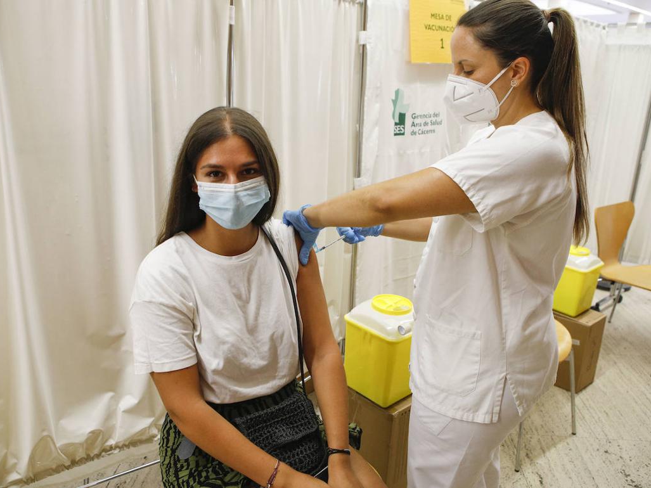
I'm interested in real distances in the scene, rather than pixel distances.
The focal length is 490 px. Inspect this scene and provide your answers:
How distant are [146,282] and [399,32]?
1.95 m

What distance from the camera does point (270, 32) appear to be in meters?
2.07

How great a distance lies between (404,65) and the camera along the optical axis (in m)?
2.56

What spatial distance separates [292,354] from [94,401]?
1.19 metres

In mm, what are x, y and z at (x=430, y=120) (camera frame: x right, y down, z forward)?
(595, -698, 2780)

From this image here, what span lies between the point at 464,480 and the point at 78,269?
1509 mm

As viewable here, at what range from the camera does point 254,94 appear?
208 cm

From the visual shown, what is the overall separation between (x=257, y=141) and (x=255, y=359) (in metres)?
0.54

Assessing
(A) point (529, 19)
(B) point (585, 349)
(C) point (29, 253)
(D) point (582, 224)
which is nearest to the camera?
(A) point (529, 19)

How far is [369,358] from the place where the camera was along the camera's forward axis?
1818mm

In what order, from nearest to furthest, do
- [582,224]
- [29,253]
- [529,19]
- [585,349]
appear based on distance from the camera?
[529,19], [582,224], [29,253], [585,349]

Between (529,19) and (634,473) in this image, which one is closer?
(529,19)

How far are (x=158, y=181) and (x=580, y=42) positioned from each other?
118 inches

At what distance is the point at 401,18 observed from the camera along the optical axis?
97.0 inches

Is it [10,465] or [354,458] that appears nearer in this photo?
[354,458]

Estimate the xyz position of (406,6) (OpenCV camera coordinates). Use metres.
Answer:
(0.41, -1.19, 2.46)

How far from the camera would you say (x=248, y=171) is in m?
1.19

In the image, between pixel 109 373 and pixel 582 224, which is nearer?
pixel 582 224

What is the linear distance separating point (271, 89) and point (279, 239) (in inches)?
41.8

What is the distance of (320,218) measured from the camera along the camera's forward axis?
1211 millimetres

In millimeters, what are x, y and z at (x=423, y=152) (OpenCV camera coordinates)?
(558, -524, 2806)

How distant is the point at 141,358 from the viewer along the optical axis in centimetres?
110

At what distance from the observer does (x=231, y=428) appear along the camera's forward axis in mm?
1108
